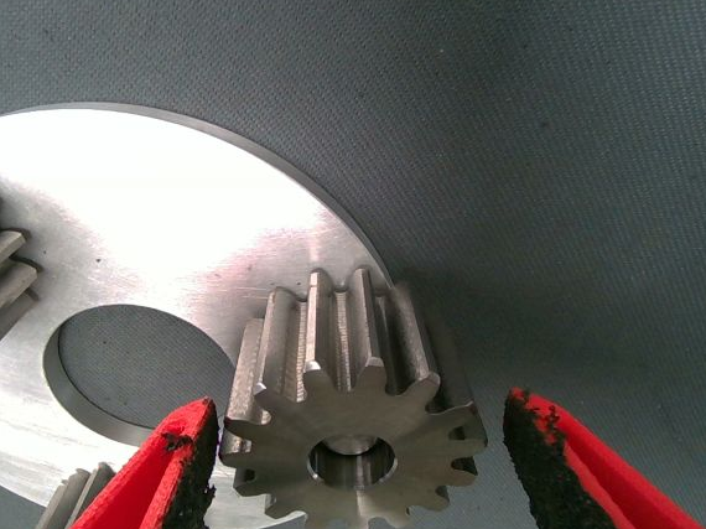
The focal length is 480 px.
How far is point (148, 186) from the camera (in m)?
0.10
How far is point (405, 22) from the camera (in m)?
0.09
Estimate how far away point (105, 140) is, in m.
0.09
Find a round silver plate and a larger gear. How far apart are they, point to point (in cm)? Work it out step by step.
Round silver plate: at (157, 209), depth ≈ 9.9 cm
Larger gear: at (353, 424), depth ≈ 8.0 cm
Offset in the image plane ≈ 5.6 cm
Depth offset = 9.9 - 8.0 = 1.9 cm
Total distance = √(offset in the image plane² + depth offset²) = √(5.6² + 1.9²) = 5.9 cm
